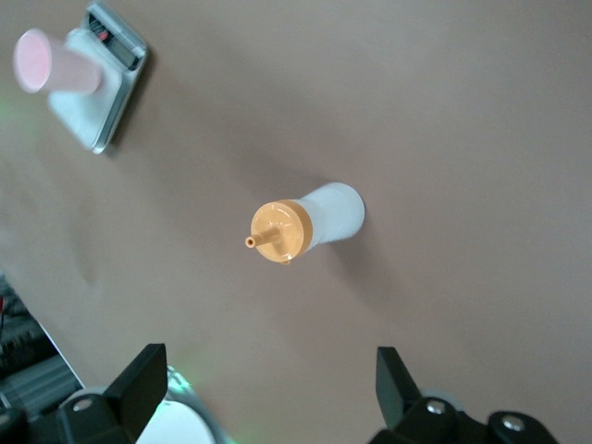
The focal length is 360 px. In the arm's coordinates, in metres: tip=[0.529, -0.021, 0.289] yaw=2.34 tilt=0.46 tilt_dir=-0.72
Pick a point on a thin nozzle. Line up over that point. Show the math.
Thin nozzle: pixel (270, 236)
Spot straight below the gripper: (396, 238)
Gap right in the image ≈ -0.073 m
Gap up in the image ≈ 0.029 m
Image right, in the arm's axes = (cos(yaw), sin(yaw)) = (cos(2.34), sin(2.34)) = (-0.696, 0.718)
Image up, in the arm's axes = (-sin(yaw), cos(yaw)) = (-0.718, -0.696)
Move = gap right × image right + gap up × image up = -0.073 × (-0.696, 0.718) + 0.029 × (-0.718, -0.696) = (0.030, -0.073) m
Goal = tip + move = (0.529, -0.021) + (0.030, -0.073) = (0.559, -0.094) m
Distance to move = √(0.030² + (-0.073)²) = 0.079 m
Lined up to begin with (within 0.02 m)? 0.079 ≥ 0.02, so no
